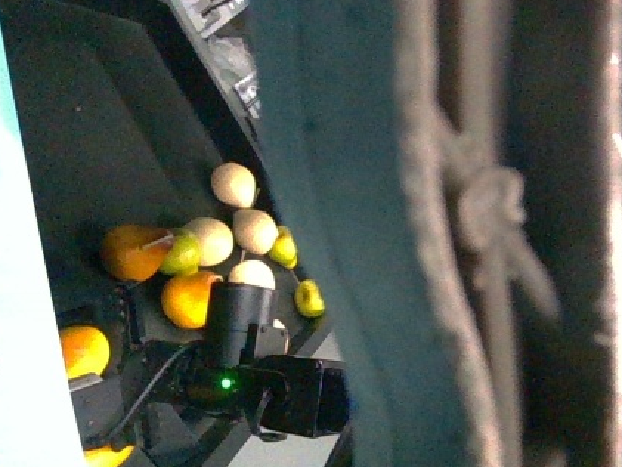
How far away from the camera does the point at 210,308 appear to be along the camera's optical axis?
440 millimetres

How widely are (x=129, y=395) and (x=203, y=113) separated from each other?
0.675 m

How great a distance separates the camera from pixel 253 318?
43.5cm

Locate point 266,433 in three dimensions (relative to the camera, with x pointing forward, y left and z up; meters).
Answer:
(0.387, 0.029, -0.133)

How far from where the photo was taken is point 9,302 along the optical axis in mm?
196

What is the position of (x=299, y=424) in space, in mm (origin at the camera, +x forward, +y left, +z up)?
(372, 7, -122)

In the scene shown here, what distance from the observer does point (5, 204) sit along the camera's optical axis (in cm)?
19.2

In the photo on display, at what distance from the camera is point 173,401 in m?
0.411

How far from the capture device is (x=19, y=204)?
19.2 centimetres

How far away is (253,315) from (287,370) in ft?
0.191

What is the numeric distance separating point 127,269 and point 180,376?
21.4 centimetres

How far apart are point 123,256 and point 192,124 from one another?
428 mm

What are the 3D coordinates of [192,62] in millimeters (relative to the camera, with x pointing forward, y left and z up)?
(988, 190, 275)

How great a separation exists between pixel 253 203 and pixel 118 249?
37.6cm

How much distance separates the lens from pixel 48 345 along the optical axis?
200 millimetres

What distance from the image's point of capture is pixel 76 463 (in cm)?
20.5

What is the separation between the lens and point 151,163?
87.2 centimetres
